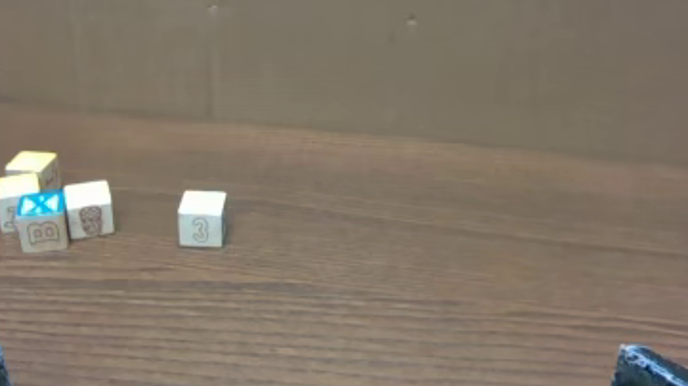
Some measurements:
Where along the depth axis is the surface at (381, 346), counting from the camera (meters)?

It's roughly 0.370 m from the lens.

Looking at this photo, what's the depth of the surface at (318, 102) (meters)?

It's roughly 0.624 m from the lens.

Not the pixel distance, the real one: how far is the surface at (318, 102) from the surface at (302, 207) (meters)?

Straight line: 0.161 m.

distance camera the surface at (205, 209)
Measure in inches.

Depth: 16.9 in.

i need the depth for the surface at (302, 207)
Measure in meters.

Looks like 0.501 m.

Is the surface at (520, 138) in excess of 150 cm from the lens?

no

